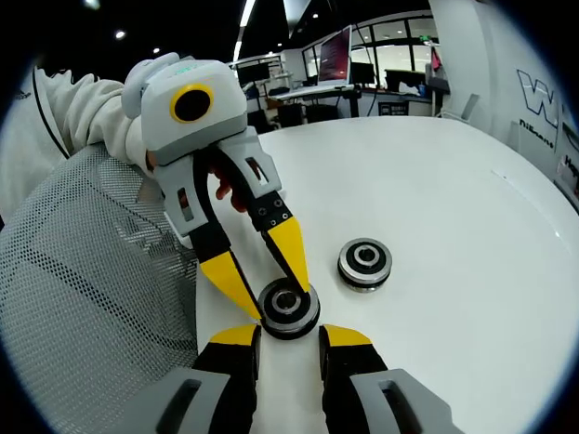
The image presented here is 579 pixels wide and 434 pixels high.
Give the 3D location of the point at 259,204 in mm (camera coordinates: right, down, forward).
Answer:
(-19, -8, 127)

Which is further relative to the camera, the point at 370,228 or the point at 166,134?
the point at 370,228

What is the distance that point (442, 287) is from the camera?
11.9 centimetres

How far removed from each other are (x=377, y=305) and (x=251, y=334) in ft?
0.304

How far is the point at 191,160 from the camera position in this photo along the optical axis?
127 millimetres

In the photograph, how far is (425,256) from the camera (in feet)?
0.482

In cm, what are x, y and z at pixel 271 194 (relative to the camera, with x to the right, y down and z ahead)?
(-1.2, -1.5, 13.1)

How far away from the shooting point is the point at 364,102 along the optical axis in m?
1.621

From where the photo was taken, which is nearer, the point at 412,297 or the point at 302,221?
the point at 412,297

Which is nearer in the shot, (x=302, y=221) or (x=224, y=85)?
(x=224, y=85)

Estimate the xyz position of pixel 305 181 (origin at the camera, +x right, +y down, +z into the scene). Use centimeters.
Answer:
(2.2, -5.0, 27.6)

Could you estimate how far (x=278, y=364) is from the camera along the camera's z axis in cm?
10.3

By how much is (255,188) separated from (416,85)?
263.5 centimetres

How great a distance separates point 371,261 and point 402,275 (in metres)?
0.038

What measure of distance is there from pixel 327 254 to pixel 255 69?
3.451 meters

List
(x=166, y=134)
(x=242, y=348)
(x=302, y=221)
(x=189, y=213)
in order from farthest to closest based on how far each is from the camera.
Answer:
(x=302, y=221) > (x=189, y=213) > (x=166, y=134) > (x=242, y=348)

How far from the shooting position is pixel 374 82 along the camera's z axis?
6.597ft

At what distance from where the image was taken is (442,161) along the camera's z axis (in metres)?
0.289

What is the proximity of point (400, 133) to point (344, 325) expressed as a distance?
19.66 inches

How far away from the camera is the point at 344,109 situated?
178.7 cm

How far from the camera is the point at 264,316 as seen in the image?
0.117m

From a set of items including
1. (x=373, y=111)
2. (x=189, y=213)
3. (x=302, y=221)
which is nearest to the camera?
(x=189, y=213)
